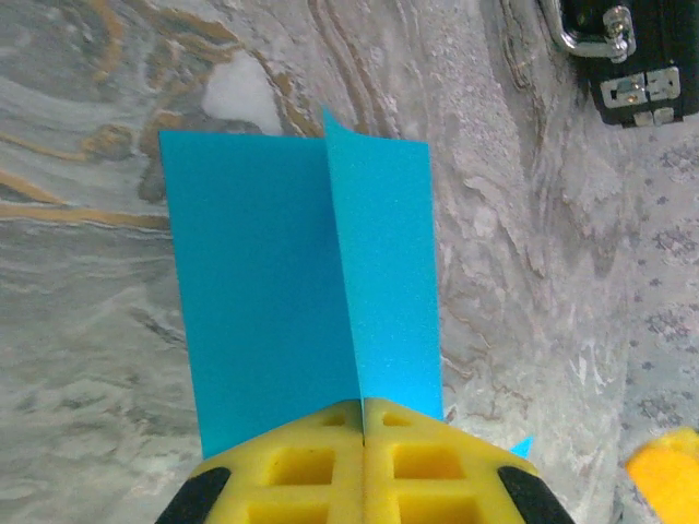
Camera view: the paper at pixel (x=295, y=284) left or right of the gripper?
Left
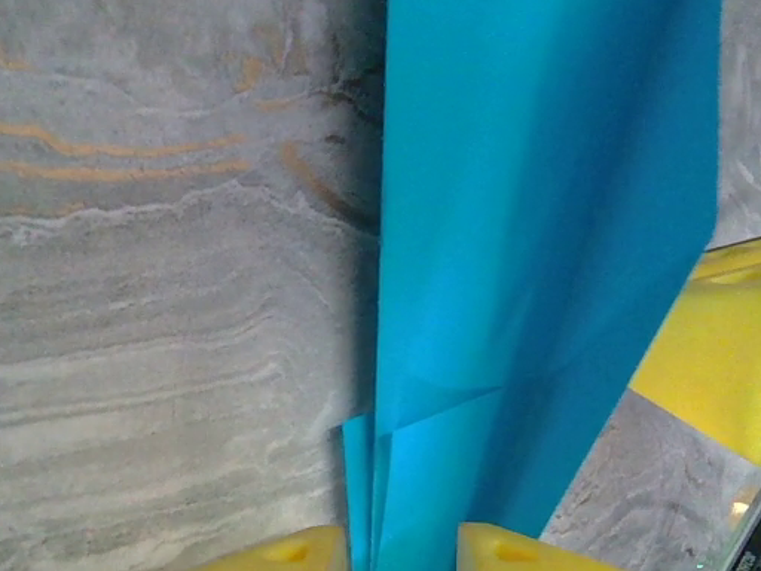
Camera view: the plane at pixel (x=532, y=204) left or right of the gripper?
Right
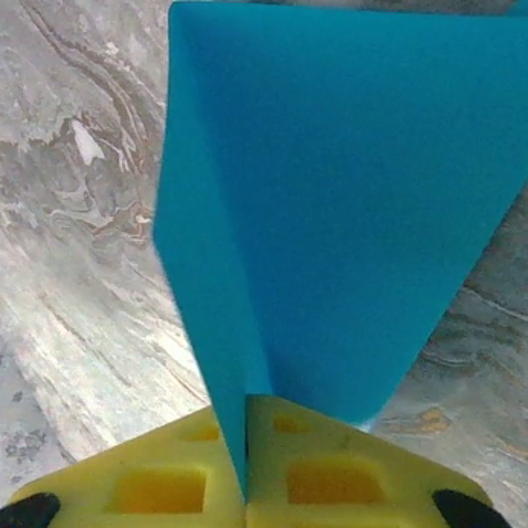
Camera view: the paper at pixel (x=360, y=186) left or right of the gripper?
Right
